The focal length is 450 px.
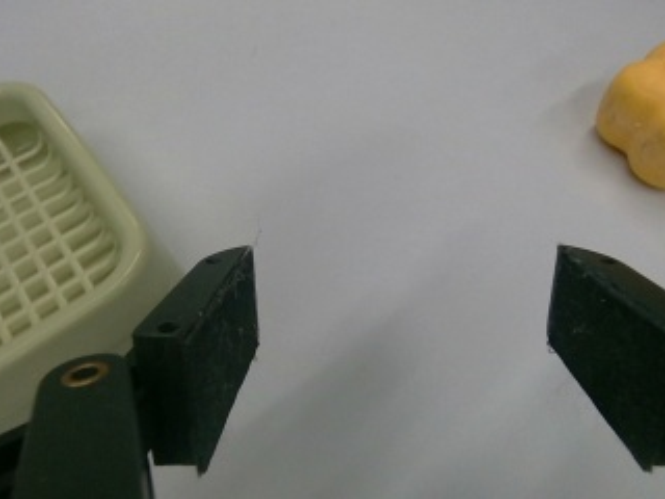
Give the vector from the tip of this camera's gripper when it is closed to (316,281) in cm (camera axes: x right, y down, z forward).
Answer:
(-2.1, 0.4, 5.1)

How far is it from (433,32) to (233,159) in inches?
5.20

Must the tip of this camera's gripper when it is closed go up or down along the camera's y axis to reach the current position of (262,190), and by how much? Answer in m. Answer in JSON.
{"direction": "up", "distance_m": 0.032}

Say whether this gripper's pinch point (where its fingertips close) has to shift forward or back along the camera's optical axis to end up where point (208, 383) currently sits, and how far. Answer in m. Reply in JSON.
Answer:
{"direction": "back", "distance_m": 0.038}

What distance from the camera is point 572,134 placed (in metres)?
0.196

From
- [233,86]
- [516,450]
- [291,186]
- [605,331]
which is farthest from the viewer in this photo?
[233,86]

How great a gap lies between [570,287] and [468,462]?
0.069 metres

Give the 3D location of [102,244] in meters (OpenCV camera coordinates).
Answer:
(-0.078, -0.002, 0.156)

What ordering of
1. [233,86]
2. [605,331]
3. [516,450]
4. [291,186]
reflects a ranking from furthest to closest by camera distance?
[233,86]
[291,186]
[516,450]
[605,331]

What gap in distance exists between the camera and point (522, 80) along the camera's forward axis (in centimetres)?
21.7

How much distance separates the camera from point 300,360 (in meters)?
0.149

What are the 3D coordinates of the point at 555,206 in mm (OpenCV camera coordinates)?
(90, -17, 176)

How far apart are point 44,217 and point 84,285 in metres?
0.036

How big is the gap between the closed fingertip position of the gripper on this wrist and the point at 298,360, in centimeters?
5.3

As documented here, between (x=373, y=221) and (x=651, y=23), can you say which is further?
(x=651, y=23)

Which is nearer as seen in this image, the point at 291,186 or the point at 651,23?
the point at 291,186

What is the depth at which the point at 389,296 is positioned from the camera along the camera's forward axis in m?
0.159

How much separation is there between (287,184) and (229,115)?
52mm

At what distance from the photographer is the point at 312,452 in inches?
5.27

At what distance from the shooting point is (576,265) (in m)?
0.087

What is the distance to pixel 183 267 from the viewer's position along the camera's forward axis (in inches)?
6.74

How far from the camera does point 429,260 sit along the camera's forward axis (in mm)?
166

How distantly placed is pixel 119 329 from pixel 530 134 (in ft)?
0.593

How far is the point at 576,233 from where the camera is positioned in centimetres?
16.9

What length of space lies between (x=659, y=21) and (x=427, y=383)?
9.60 inches

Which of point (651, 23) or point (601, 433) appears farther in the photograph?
point (651, 23)

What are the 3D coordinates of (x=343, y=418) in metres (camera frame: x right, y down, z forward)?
(0.004, 0.052, 0.138)
